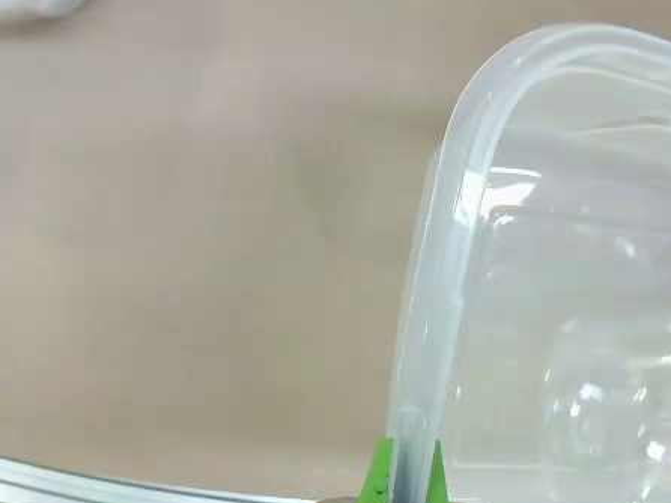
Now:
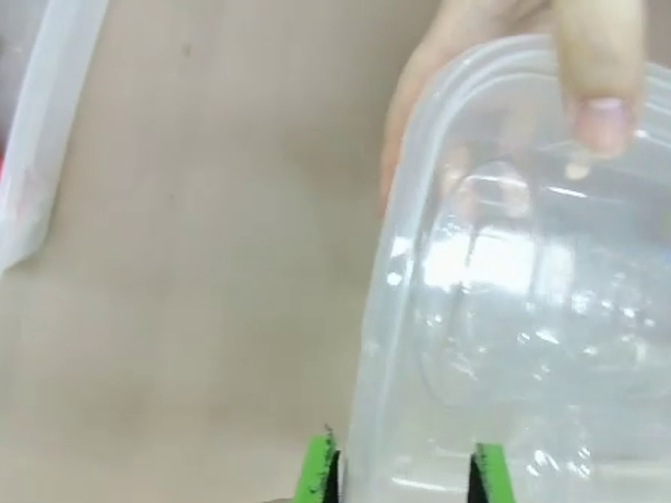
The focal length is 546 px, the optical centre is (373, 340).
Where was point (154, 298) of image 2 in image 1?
[192, 53]
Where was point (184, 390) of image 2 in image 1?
[216, 148]
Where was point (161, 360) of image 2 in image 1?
[194, 116]
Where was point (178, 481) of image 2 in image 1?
[200, 256]
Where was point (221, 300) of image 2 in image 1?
[263, 54]
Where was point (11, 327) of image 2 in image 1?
[30, 97]
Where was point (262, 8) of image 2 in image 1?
out of view
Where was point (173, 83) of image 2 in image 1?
out of view
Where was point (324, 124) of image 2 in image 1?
out of view
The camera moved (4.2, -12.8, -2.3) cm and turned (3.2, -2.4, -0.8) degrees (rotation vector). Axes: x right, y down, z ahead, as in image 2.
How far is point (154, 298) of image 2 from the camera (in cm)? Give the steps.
Same point in image 1: (192, 53)
Lens distortion: too large to triangulate
Depth by eye ≈ 31.4 cm
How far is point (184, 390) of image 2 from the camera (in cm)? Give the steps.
Same point in image 1: (216, 148)
Lens distortion: too large to triangulate
Depth by eye ≈ 33.0 cm
